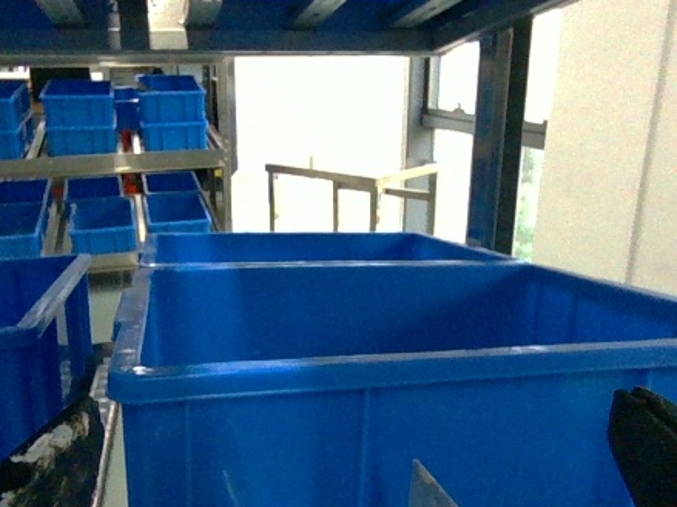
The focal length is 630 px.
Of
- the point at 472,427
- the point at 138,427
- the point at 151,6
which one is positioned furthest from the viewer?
the point at 151,6

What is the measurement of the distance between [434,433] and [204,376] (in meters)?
0.14

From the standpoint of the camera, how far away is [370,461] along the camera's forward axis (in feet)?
1.18

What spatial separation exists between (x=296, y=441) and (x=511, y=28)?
66.0 cm

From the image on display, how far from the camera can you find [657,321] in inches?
22.24

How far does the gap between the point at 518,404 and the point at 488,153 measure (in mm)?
576

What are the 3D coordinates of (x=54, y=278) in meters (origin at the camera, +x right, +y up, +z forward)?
(-0.414, -0.036, 0.890)

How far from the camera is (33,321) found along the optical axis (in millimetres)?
549

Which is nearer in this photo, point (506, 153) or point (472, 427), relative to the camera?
point (472, 427)

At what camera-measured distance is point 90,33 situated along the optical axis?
81.9 cm

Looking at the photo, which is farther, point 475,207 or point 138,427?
point 475,207

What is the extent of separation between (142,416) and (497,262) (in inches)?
21.15

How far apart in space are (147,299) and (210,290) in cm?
16.1

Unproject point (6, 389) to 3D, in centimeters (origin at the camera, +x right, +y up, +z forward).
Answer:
(-29.0, -11.9, 52.6)

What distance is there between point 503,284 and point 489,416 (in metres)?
0.40

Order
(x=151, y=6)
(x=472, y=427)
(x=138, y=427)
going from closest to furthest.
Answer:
(x=138, y=427), (x=472, y=427), (x=151, y=6)

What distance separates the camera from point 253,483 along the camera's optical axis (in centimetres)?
34.2

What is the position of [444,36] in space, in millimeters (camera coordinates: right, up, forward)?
(153, 314, 918)

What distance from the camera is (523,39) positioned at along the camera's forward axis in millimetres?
849

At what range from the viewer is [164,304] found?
63.8cm

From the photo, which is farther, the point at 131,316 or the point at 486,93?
the point at 486,93

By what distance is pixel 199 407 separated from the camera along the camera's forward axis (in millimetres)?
324

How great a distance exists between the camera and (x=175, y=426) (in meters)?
0.32
